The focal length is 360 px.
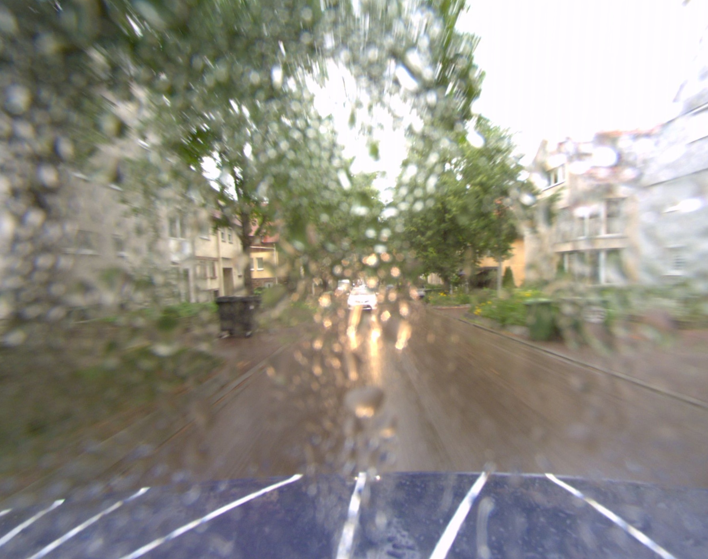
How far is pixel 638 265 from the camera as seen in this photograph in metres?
19.6

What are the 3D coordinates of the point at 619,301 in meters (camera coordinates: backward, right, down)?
(-12.07, 8.99, 0.76)

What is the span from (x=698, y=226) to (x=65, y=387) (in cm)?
1893

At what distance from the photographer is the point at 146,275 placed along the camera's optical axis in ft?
47.9

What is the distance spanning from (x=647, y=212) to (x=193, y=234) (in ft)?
74.7

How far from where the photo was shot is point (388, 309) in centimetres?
2336

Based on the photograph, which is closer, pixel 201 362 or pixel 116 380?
pixel 116 380

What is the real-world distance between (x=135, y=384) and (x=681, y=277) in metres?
18.6

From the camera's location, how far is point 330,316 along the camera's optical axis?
19659 millimetres

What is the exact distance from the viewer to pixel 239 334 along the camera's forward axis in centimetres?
1130

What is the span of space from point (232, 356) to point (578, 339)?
8.31 metres

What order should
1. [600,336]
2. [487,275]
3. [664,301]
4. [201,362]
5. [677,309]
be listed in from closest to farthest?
[201,362] < [600,336] < [677,309] < [664,301] < [487,275]

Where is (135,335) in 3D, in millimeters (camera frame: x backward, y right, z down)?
(-12111, -7222, 1876)

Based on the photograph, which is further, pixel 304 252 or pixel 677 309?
pixel 304 252

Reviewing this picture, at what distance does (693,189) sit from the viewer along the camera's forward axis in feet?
44.8

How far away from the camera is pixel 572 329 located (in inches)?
338

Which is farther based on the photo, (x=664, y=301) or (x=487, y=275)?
(x=487, y=275)

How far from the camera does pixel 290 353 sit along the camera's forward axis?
9294 millimetres

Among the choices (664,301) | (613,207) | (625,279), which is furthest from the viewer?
(613,207)

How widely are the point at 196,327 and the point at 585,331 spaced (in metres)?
12.8

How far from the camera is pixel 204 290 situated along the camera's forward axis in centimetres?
2301

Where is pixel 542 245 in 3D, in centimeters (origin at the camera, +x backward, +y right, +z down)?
(-2562, 1335, -241)

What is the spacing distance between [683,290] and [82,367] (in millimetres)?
16539
